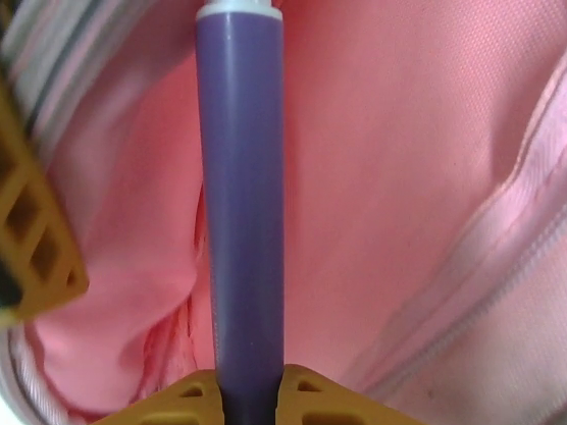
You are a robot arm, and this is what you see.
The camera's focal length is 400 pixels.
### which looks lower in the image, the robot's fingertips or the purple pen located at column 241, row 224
The robot's fingertips.

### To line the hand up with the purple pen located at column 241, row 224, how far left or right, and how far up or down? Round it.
Left by 0 centimeters, up by 4 centimeters.

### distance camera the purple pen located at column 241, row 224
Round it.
About 7 centimeters.

